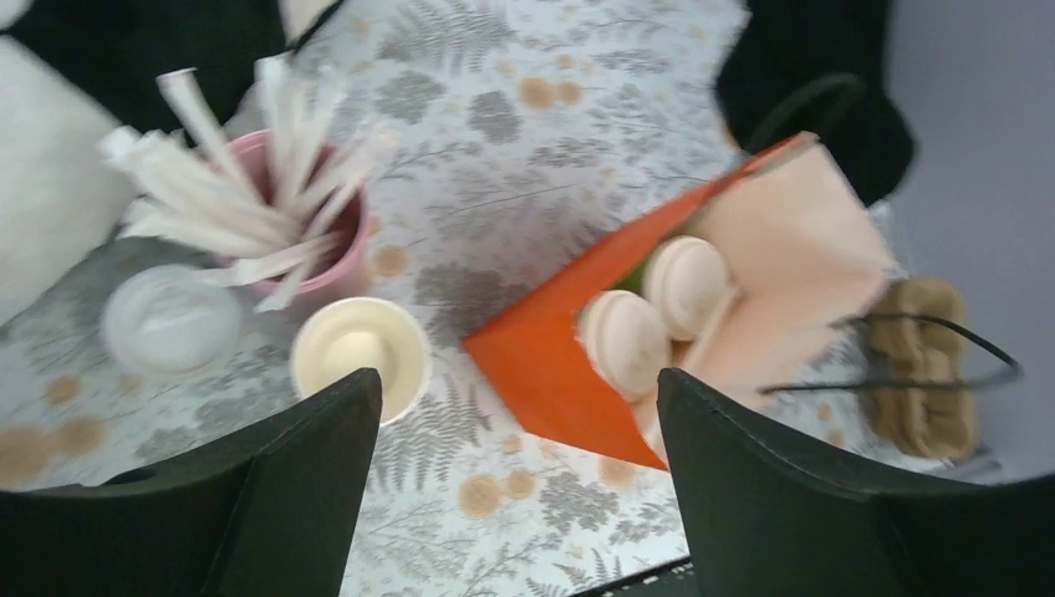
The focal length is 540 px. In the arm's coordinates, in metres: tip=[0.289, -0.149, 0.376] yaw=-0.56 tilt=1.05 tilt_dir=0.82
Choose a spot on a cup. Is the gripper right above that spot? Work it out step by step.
Cup: pixel (361, 335)
Spot straight below the gripper: (419, 379)
Error right in the image ~ -0.039 m
Error up in the image ~ 0.031 m
Image right, in the arm's axes = (cos(yaw), sin(yaw)) = (cos(-0.56), sin(-0.56)) = (0.847, -0.531)
Image up, in the arm's axes = (-sin(yaw), cos(yaw)) = (0.531, 0.847)
Move = error right * image right + error up * image up = -0.039 * (0.847, -0.531) + 0.031 * (0.531, 0.847) = (-0.017, 0.047) m
Goal = tip + move = (0.289, -0.149) + (-0.017, 0.047) = (0.272, -0.102) m
Distance to move = sqrt((-0.017)**2 + 0.047**2) = 0.050 m
Lined up (within 0.02 m)? 0.050 >= 0.02, so no
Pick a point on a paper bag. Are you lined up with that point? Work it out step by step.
Paper bag: pixel (781, 217)
Spot straight below the gripper: (419, 379)
Error right in the image ~ 0.253 m
Error up in the image ~ 0.120 m
Image right, in the arm's axes = (cos(yaw), sin(yaw)) = (cos(-0.56), sin(-0.56)) = (0.847, -0.531)
Image up, in the arm's axes = (-sin(yaw), cos(yaw)) = (0.531, 0.847)
Move = error right * image right + error up * image up = 0.253 * (0.847, -0.531) + 0.120 * (0.531, 0.847) = (0.278, -0.033) m
Goal = tip + move = (0.289, -0.149) + (0.278, -0.033) = (0.567, -0.182) m
Distance to move = sqrt(0.278**2 + (-0.033)**2) = 0.280 m
Lined up (within 0.02 m)? 0.280 >= 0.02, so no
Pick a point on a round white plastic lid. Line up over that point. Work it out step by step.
Round white plastic lid: pixel (169, 314)
Spot straight below the gripper: (419, 379)
Error right in the image ~ -0.184 m
Error up in the image ~ 0.051 m
Image right, in the arm's axes = (cos(yaw), sin(yaw)) = (cos(-0.56), sin(-0.56)) = (0.847, -0.531)
Image up, in the arm's axes = (-sin(yaw), cos(yaw)) = (0.531, 0.847)
Move = error right * image right + error up * image up = -0.184 * (0.847, -0.531) + 0.051 * (0.531, 0.847) = (-0.129, 0.141) m
Goal = tip + move = (0.289, -0.149) + (-0.129, 0.141) = (0.160, -0.008) m
Distance to move = sqrt((-0.129)**2 + 0.141**2) = 0.191 m
Lined up already (within 0.02 m)? 0.191 >= 0.02, so no
